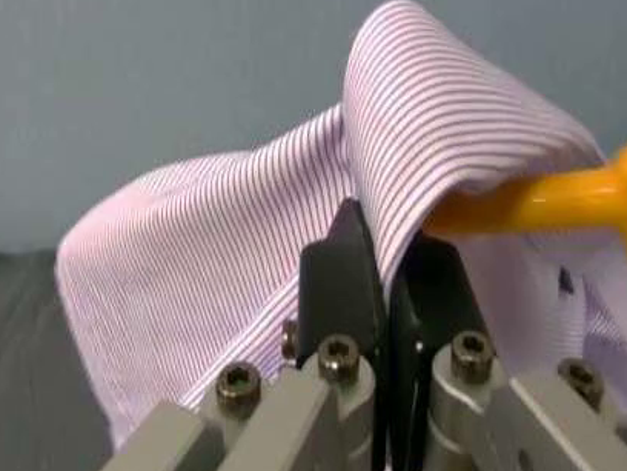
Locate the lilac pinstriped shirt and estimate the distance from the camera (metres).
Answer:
[218,256], 0.175 metres

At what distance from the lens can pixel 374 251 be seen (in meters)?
0.12

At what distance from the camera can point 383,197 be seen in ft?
0.39

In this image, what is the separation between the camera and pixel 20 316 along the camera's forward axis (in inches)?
22.91

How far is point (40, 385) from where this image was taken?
517 millimetres

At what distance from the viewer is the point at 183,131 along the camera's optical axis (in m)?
0.54

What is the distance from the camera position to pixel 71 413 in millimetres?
491

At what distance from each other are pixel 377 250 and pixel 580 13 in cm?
40.3

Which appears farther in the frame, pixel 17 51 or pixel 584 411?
pixel 17 51

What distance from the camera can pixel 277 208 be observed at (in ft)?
0.54

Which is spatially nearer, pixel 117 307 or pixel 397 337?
pixel 397 337

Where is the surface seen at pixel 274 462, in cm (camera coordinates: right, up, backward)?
(-0.5, -2.4, -6.9)

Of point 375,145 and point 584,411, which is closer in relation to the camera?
point 584,411

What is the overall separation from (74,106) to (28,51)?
5.7cm

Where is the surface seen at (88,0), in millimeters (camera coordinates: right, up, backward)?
(-211, 165, -467)

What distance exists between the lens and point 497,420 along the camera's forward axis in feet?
0.27

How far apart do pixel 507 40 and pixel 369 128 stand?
0.38 m

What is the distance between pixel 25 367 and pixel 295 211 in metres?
0.49
